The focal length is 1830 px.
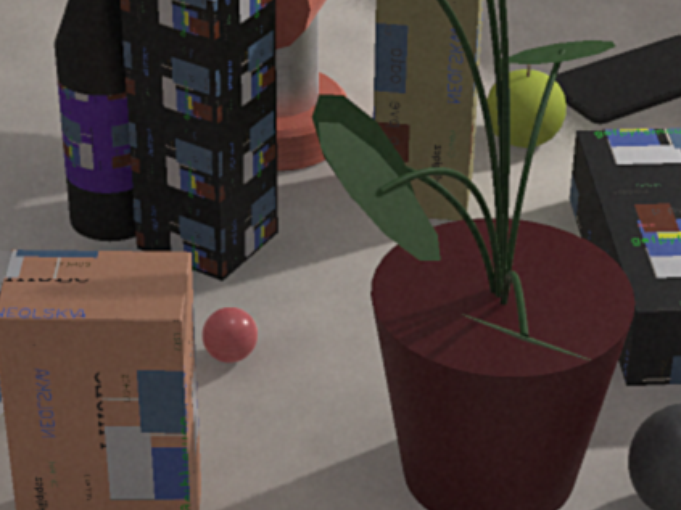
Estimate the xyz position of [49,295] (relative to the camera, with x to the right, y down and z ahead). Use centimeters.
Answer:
(-14.5, 2.0, 92.4)

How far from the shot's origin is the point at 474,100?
1.233 meters

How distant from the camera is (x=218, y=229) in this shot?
1.193m

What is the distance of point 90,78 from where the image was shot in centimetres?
117.8

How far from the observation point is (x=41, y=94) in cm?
141.1

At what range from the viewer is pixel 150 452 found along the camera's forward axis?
95.9cm

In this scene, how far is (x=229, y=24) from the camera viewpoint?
111.9 cm

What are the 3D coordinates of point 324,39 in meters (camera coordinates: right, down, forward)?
(-0.013, -0.176, 1.487)

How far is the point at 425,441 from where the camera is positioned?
99.7cm

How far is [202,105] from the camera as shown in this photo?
1.144 m

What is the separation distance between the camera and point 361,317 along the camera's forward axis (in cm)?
118.6

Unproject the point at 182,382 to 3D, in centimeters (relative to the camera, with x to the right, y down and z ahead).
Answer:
(-7.9, 6.4, 93.1)

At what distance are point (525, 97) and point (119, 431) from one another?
0.490 meters
